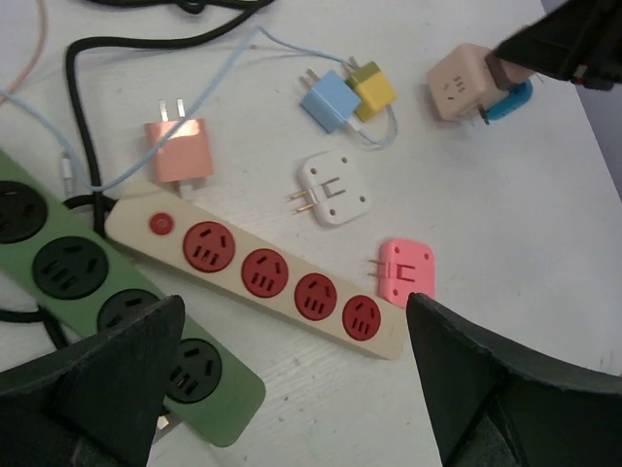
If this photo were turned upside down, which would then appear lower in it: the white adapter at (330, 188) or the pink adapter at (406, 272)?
the white adapter
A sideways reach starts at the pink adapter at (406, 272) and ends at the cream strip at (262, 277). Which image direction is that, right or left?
left
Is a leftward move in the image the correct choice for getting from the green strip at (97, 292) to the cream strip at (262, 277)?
no
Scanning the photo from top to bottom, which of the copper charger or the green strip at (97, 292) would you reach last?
the green strip
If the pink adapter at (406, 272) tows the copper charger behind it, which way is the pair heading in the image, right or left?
right
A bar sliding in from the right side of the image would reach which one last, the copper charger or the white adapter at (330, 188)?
the copper charger
